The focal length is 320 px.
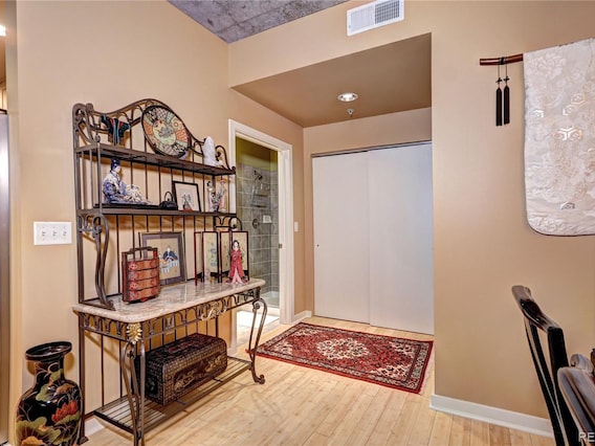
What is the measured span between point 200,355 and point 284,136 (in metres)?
2.39

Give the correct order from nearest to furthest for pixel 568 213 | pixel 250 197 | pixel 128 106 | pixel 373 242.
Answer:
pixel 568 213 < pixel 128 106 < pixel 373 242 < pixel 250 197

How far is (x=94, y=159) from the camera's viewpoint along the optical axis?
1.86m

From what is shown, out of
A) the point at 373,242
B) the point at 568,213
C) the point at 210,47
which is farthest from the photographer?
the point at 373,242

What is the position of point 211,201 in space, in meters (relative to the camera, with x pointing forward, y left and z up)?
(2.45, 0.65, 0.16)

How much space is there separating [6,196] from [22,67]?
24.5 inches

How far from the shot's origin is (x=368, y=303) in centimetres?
358

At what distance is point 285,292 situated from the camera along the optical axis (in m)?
3.60

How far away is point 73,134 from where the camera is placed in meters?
1.76

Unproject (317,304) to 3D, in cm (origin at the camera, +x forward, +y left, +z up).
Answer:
(388, -26, -99)

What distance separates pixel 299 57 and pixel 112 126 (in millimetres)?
1389

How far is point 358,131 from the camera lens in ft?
11.7

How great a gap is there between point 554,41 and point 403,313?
8.49 ft

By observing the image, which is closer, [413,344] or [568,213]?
[568,213]

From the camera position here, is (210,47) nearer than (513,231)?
No

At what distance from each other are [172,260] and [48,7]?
58.5 inches

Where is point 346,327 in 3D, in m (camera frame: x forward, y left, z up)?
(3.48, -0.54, -1.15)

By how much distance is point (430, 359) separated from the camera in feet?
8.59

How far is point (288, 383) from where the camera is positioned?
2.31 meters

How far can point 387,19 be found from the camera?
2070 millimetres

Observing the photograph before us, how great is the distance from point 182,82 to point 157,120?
1.43ft

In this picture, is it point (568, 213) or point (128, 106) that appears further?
point (128, 106)

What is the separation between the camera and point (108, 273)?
1.92m
